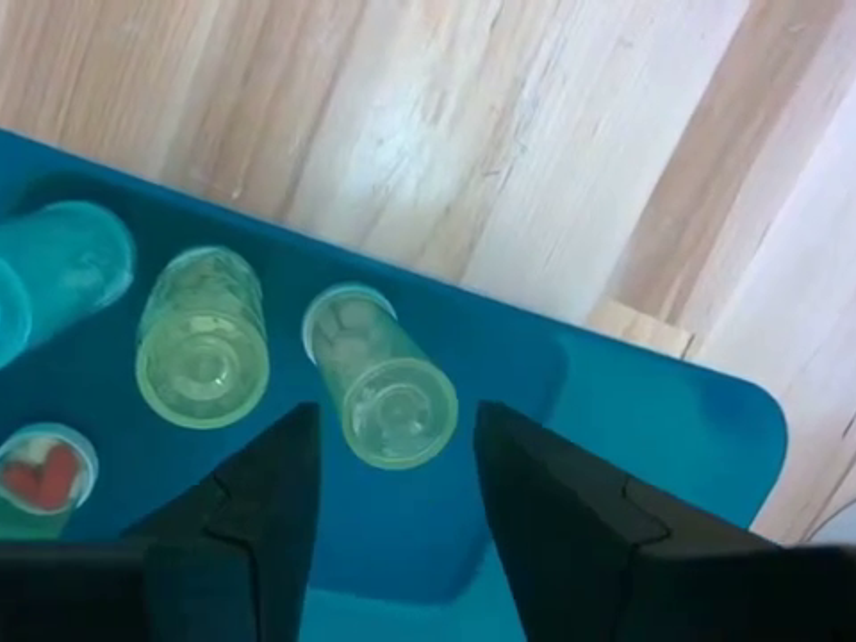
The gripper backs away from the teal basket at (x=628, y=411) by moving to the left.
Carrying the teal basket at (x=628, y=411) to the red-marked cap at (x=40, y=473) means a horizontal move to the left in the frame.
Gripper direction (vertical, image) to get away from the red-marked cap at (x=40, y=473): up.
